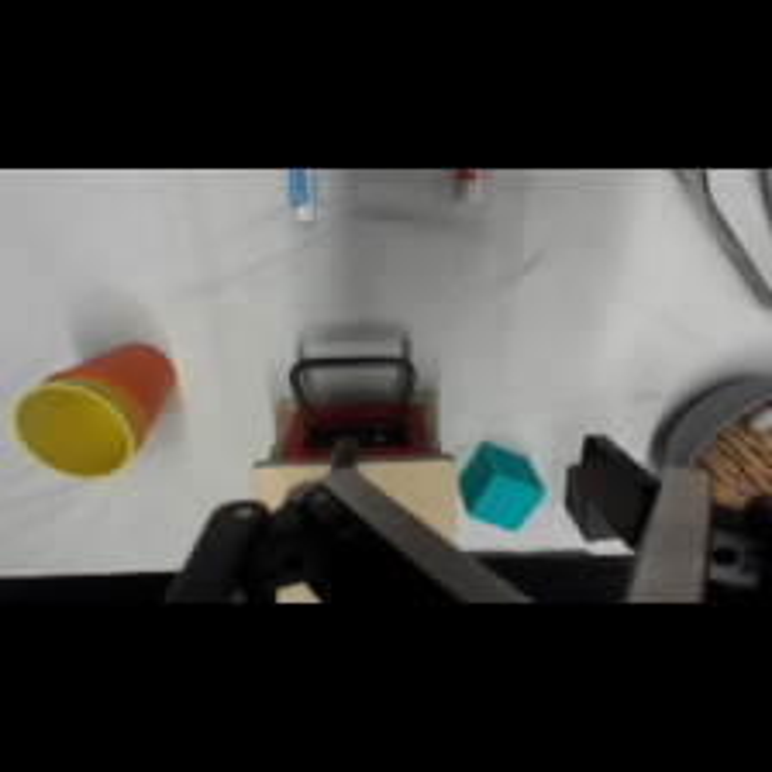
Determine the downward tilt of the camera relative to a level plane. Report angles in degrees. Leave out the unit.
65

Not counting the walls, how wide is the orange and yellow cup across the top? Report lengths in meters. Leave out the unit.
0.072

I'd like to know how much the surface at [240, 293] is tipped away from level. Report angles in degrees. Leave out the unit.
0

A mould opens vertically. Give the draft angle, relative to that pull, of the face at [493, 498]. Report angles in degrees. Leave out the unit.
88

